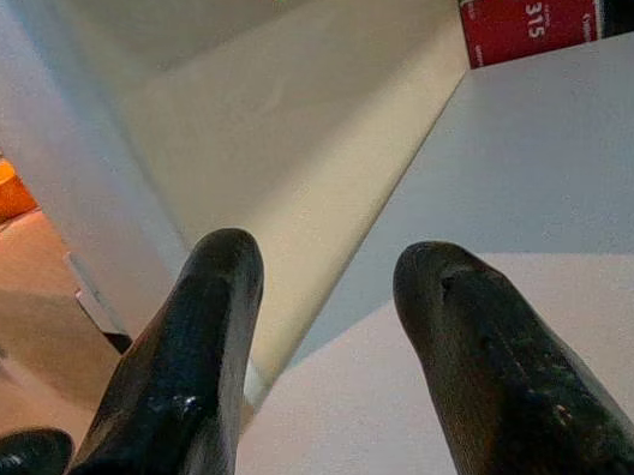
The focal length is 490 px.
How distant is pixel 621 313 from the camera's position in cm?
25.3

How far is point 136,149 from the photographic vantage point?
241mm

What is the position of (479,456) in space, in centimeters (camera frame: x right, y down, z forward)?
(2.2, 2.9, 6.7)

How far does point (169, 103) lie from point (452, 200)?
0.250 meters

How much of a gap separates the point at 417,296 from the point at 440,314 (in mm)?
11

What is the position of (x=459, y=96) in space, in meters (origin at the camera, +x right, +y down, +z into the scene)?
(0.178, -0.177, 0.615)

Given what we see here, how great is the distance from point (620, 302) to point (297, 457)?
0.183 m

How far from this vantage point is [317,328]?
12.82 inches

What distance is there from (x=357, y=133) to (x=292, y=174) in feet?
0.313

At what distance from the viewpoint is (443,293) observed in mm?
79

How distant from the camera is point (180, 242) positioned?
261 millimetres

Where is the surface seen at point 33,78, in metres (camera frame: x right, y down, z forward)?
(-0.129, -0.072, 0.212)

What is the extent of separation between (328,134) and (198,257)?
30.3 centimetres

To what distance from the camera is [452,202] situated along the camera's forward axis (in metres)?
0.410

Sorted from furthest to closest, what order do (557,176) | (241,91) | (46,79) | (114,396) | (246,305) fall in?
(557,176), (241,91), (46,79), (246,305), (114,396)

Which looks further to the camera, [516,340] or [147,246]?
[147,246]

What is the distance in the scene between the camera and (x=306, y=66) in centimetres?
35.7

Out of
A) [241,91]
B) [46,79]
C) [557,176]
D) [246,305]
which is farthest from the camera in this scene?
[557,176]

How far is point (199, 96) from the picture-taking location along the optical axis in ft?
0.902

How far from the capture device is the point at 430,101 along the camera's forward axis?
0.528 meters

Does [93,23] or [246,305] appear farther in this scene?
[93,23]

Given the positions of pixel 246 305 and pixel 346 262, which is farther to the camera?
pixel 346 262

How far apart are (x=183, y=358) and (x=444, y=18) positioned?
1.986ft
